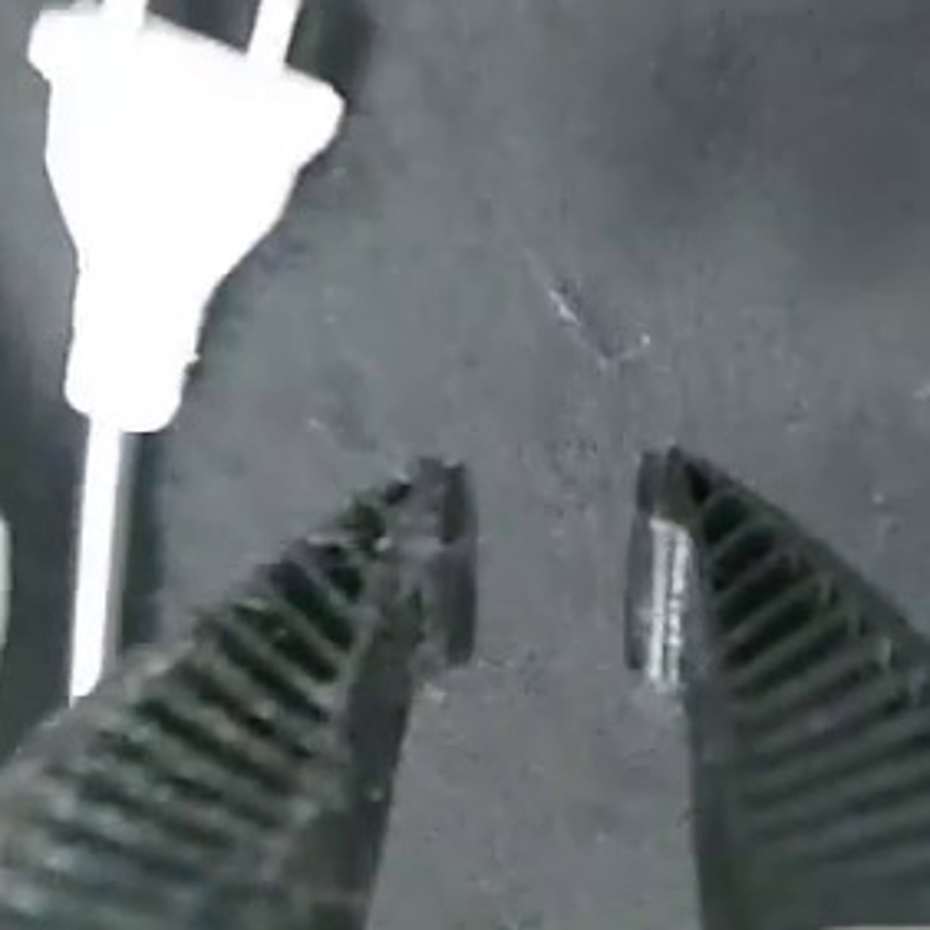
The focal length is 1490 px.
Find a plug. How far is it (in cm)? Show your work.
Position in the image: (183, 136)
Edges: (50, 91), (274, 219)
Apparent size = sqrt((274 - 50)^2 + (219 - 91)^2) = 258 px
Real size: about 2.2 cm
Distance from the camera = focal length * real size / apparent size = 1490 * 2.2 / 258 = 12.7 cm
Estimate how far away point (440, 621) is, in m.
0.121
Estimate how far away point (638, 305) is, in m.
0.146
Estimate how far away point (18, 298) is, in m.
0.150
